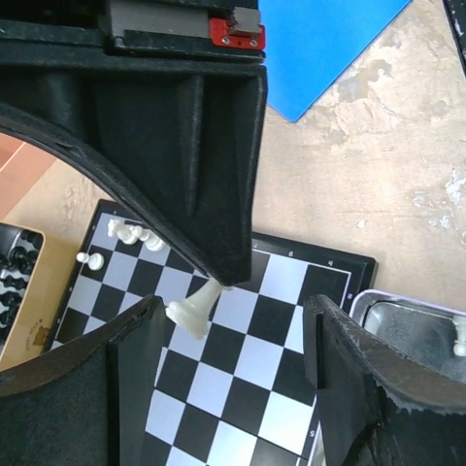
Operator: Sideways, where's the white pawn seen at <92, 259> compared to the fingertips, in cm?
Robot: About 15.0 centimetres to the left, I think.
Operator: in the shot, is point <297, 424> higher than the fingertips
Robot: No.
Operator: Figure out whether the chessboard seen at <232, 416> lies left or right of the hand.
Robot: Confirmed: left.
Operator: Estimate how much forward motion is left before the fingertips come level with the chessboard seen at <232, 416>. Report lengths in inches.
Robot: Estimated 1.0 inches.
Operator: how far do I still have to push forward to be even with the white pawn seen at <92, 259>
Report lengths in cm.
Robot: I'd say 16.7 centimetres.
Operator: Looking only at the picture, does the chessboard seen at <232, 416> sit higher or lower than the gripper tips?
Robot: In the picture, the chessboard seen at <232, 416> appears lower than the gripper tips.
